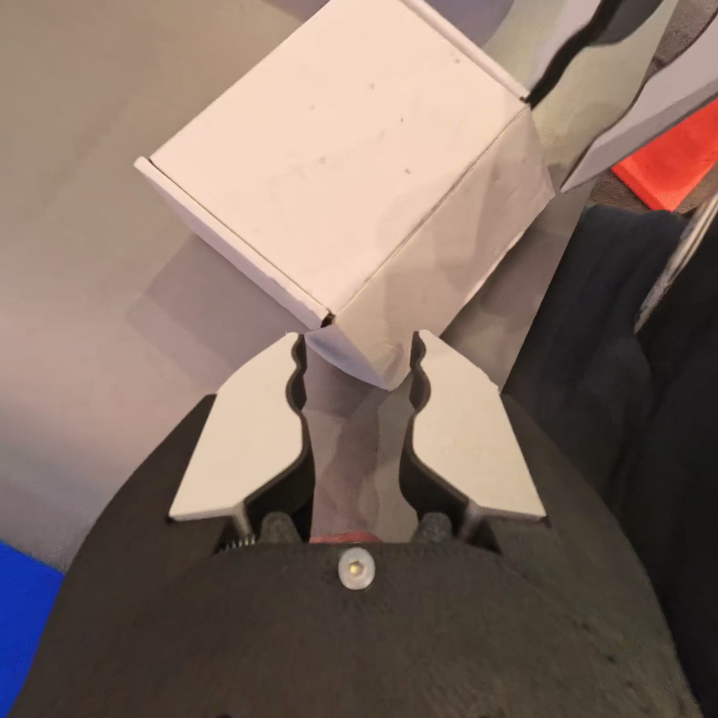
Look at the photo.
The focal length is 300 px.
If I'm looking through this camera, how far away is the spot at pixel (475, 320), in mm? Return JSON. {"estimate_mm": 189}
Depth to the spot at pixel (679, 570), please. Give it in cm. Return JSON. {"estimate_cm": 12.4}
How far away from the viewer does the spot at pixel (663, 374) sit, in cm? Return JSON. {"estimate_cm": 15.7}
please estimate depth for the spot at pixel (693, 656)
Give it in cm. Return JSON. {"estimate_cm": 11.5}
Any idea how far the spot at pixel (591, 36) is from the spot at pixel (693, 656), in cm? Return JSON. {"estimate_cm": 27.0}
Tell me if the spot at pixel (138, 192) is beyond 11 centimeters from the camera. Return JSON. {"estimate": true}
